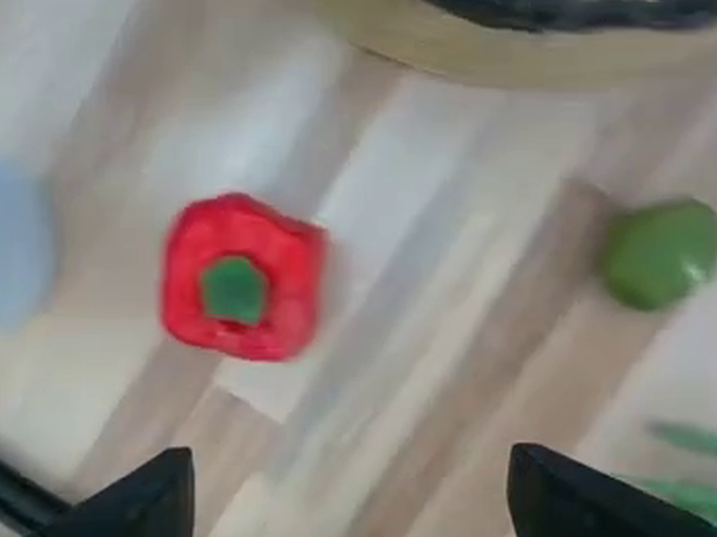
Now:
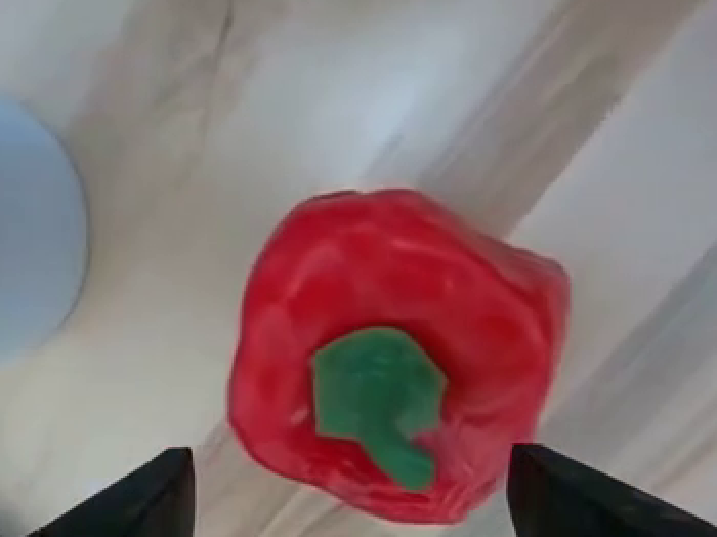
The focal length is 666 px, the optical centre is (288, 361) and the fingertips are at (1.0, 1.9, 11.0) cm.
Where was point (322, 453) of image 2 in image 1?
[211, 325]
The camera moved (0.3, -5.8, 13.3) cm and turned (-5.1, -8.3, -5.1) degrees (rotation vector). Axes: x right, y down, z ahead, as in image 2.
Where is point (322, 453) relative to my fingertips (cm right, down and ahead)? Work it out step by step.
Match in image 1: (211, 325)
Lens distortion: small
Corrected for the turn = (211, 325) rotated by (5.1, 8.3, 5.1) degrees = (314, 263)
Shift in y = 263 - 453 = -190 px
Pixels from centre = 263 - 361 = -98 px
Depth = (focal length * move down - pixels from centre * move ahead) / shift = (666 * (-5.8) - (-98) * 13.3) / (-190) = (-3862.8 - (-1303.4)) / (-190) = -2559.4 / (-190) = 13.5 cm
Right of the camera = (x - centre x) * depth / focal length = (322 - 288) * 13.5 / 666 = 0.7 cm
Down from the camera = (y - centre y) * depth / focal length = (453 - 361) * 13.5 / 666 = 1.9 cm
From the fingertips = (right, down, depth) - fingertips = (0.7, 1.9, 13.5) - (1.0, 1.9, 11.0) = (-0.3, 0.0, 2.5) cm
Between the fingers? no
